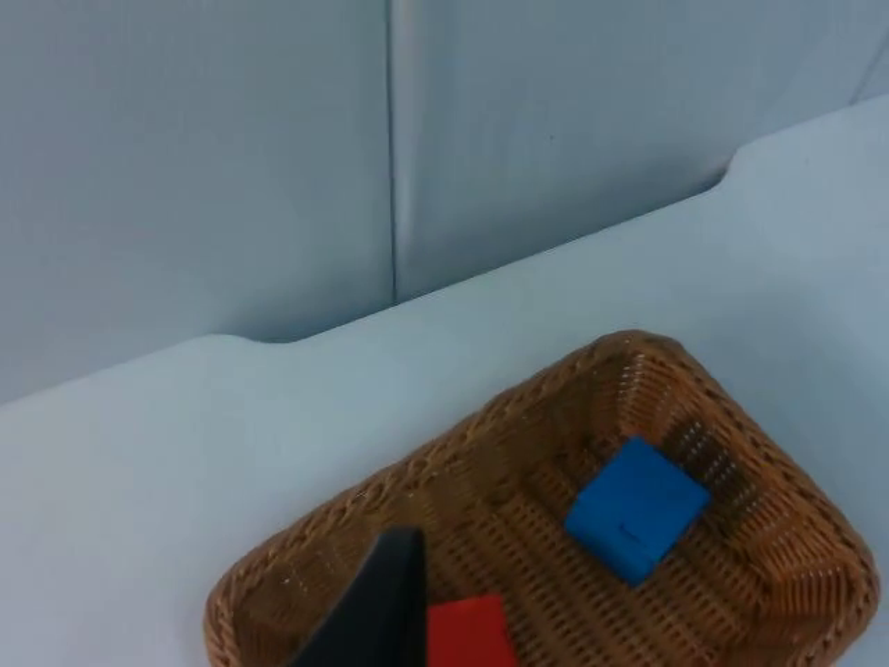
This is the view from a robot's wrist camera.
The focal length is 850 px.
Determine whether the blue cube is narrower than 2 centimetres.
Nope

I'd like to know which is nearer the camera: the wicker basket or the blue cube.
The wicker basket

